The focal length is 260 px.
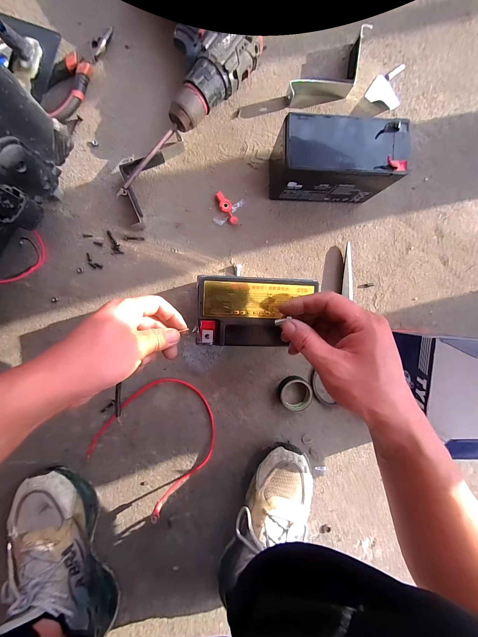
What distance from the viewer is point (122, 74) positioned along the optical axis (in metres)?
0.338

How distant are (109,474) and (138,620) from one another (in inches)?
9.30

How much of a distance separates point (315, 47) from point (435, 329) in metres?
0.454

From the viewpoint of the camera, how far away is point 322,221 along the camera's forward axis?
0.389 m

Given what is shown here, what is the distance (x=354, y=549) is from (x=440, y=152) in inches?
25.70

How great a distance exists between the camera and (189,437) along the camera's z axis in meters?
0.395

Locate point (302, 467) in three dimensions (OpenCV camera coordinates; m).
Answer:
(0.092, 0.215, 0.371)

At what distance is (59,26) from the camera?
1.054 feet

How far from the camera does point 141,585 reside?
0.396 m

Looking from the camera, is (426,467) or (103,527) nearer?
(426,467)

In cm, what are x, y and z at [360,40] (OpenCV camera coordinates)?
(16.1, -36.9, 34.1)

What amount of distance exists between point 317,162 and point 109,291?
316 mm

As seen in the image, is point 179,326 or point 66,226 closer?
point 179,326

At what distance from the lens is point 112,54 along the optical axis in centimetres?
33.2

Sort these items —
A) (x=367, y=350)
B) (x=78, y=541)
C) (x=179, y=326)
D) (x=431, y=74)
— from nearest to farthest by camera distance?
(x=367, y=350)
(x=179, y=326)
(x=78, y=541)
(x=431, y=74)

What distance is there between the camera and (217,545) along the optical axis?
404 mm

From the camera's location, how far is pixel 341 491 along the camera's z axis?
423mm

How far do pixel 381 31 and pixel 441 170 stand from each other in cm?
21.0

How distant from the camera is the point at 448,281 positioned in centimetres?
41.8

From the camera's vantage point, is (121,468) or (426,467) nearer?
(426,467)

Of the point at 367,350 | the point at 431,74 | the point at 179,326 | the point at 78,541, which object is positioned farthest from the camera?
the point at 431,74

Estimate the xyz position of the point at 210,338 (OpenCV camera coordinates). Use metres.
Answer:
(-0.033, 0.024, 0.299)

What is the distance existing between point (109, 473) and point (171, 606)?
233mm
